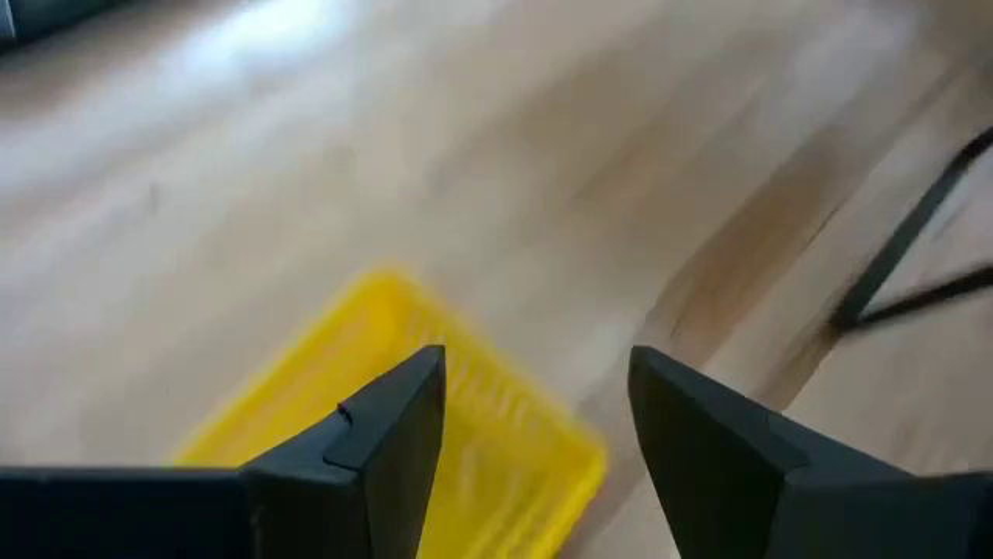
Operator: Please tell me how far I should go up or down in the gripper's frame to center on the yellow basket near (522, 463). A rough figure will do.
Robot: 10 cm down
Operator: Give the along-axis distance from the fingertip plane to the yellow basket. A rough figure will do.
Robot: 9 cm
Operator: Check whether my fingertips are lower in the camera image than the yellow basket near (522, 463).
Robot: no
